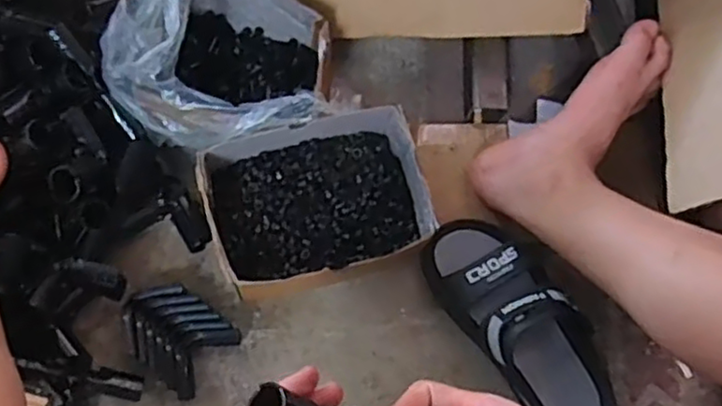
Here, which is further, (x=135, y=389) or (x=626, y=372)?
(x=626, y=372)

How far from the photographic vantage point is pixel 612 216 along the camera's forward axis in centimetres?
62.5

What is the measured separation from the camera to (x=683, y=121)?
2.208 ft

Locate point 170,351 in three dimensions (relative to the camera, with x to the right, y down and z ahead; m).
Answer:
(-0.191, 0.149, 0.651)

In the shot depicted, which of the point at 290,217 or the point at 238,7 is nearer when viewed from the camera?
the point at 290,217

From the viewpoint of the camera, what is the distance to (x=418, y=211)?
2.246 feet

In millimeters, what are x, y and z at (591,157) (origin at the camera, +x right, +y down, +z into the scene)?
(226, -43, 691)

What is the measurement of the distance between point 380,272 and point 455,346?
0.361ft

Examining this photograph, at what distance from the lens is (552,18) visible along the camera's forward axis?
0.726 m

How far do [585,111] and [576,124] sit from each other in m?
0.018

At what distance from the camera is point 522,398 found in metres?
0.681

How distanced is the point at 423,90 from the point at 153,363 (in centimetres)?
43.9

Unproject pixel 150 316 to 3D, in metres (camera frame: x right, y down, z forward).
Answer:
(-0.214, 0.116, 0.659)

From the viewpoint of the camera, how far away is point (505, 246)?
70.5cm

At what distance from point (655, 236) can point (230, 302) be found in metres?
0.412

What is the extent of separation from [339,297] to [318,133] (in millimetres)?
174

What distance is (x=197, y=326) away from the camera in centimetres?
66.3

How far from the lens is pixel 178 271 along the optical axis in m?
0.704

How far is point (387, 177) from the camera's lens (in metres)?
0.710

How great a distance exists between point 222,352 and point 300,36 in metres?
0.367
